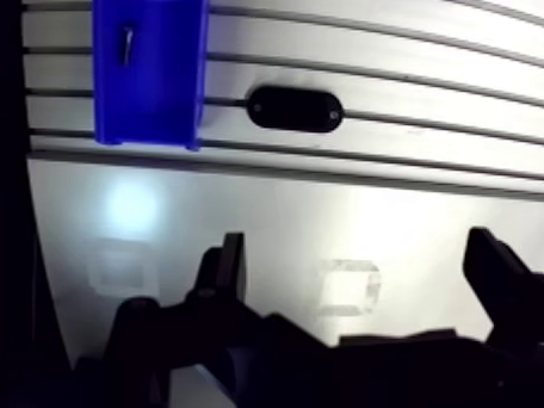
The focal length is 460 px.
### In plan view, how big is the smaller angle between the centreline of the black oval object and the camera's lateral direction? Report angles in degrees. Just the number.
5

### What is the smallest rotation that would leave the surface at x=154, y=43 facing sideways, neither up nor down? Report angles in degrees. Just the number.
85

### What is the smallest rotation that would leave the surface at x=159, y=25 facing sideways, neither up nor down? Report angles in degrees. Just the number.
90

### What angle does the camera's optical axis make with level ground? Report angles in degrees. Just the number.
62

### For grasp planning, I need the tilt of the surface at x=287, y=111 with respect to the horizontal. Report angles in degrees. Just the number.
14

